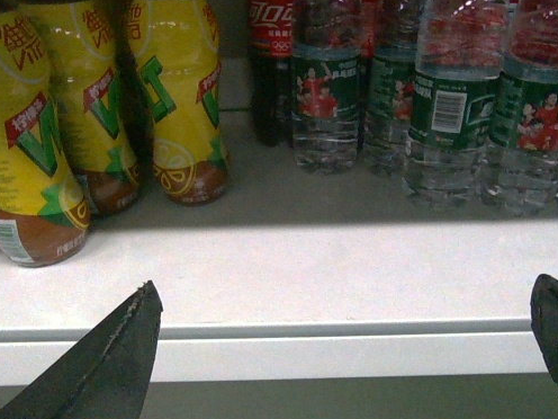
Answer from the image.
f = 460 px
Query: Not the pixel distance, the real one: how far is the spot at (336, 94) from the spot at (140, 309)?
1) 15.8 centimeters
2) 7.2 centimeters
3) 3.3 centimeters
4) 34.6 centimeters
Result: 4
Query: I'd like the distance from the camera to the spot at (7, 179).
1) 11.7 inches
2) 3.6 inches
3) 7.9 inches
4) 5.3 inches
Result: 1
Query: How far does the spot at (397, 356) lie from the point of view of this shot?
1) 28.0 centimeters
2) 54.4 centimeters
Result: 1
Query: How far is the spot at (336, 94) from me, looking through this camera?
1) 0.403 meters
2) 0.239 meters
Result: 1
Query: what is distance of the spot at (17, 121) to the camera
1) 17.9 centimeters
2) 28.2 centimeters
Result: 2
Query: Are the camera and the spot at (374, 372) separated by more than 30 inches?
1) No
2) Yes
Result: 1
